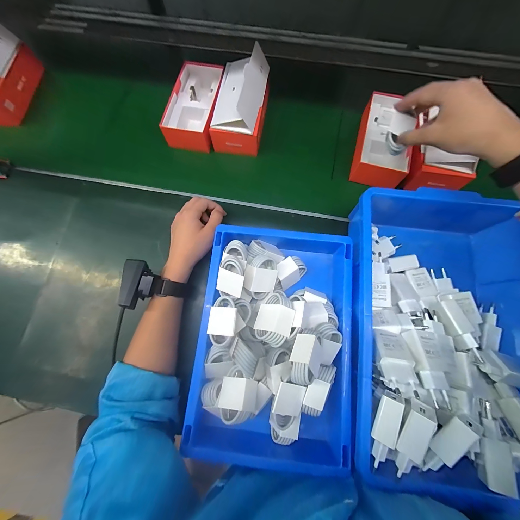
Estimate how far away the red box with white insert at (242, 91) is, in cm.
44.0
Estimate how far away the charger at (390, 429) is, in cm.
24.6
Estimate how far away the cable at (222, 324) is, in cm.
30.3
